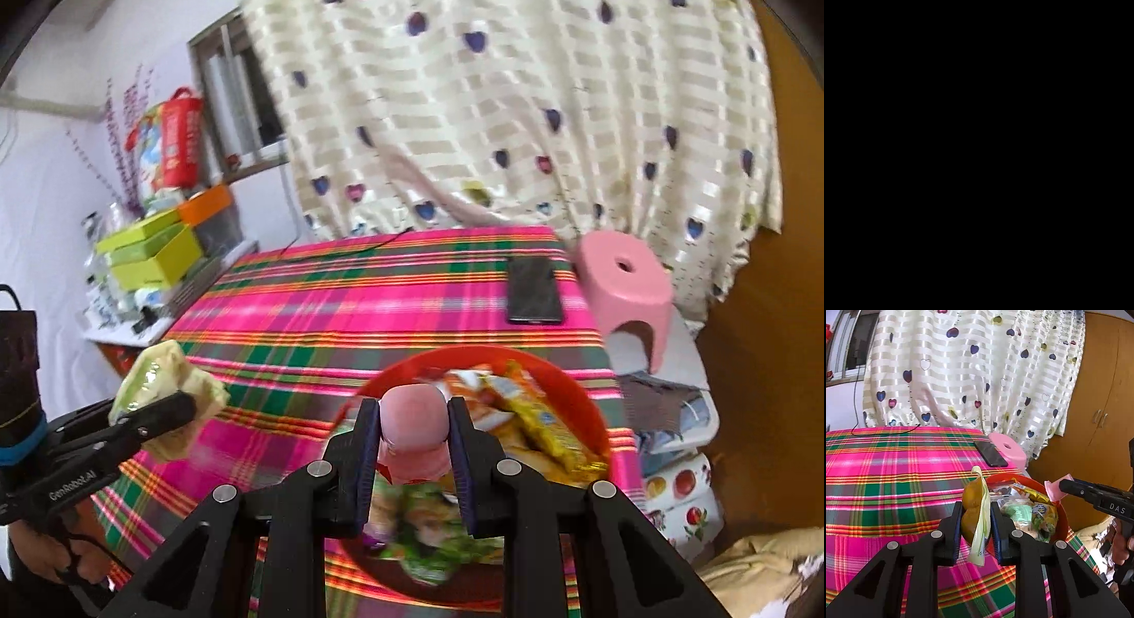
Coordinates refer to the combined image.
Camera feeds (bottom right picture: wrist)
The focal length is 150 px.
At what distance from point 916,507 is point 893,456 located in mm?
202

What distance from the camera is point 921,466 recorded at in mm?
373

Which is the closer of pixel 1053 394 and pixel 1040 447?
pixel 1053 394

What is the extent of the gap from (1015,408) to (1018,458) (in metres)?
0.321

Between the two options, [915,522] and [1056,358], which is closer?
[915,522]

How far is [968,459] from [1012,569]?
0.344 m

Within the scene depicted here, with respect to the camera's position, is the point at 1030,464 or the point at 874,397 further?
the point at 1030,464

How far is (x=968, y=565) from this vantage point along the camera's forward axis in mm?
197

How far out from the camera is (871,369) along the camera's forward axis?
0.379 meters

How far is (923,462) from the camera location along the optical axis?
39.1 cm

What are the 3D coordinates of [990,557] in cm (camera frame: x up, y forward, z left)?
(-16.3, 21.9, -2.0)

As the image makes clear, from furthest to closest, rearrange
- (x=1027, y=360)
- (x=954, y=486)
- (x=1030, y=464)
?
1. (x=1030, y=464)
2. (x=1027, y=360)
3. (x=954, y=486)

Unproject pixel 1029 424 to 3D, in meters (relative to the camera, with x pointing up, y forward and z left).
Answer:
(0.268, 0.906, -0.332)

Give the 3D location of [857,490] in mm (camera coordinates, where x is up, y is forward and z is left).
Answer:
(-56, 236, 272)

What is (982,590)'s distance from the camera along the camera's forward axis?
0.163 meters

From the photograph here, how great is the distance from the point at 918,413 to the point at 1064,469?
99.8cm

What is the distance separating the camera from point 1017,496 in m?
0.274

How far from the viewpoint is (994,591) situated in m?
0.165

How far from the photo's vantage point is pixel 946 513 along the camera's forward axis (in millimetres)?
277

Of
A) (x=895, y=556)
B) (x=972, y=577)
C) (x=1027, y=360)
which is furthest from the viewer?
(x=1027, y=360)

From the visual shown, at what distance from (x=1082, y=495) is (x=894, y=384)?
745 millimetres

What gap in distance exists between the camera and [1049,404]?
81.4 centimetres

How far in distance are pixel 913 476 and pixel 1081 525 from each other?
42.49 inches
